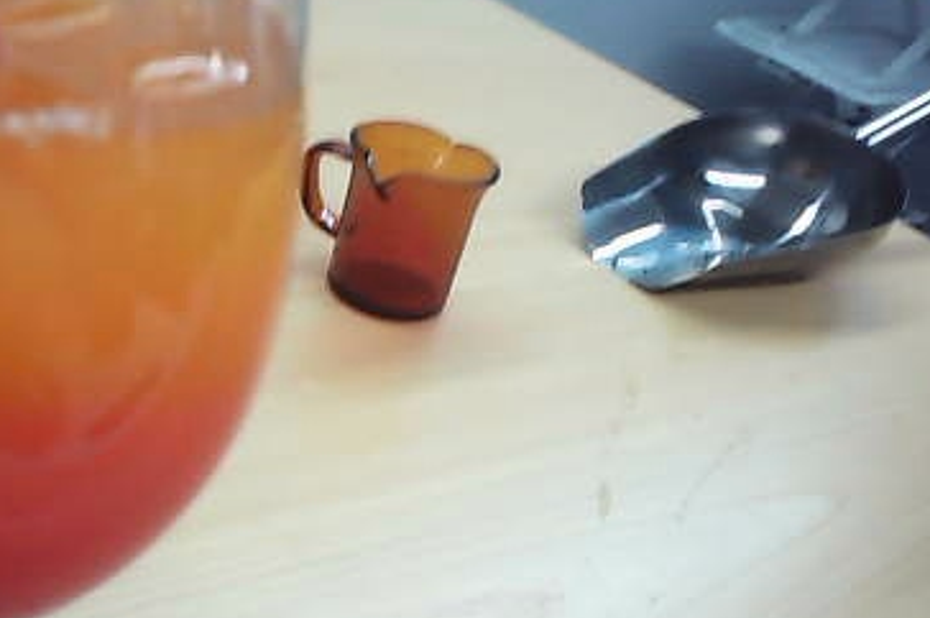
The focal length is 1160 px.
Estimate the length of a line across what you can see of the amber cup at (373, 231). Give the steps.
Actual size ≈ 7.9 cm
Edges: (344, 302), (420, 123)
Apparent size = √((420 − 344)² + (302 − 123)²) = 194 px
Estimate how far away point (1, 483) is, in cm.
11.0
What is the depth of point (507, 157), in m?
0.64
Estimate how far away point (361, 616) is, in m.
0.31
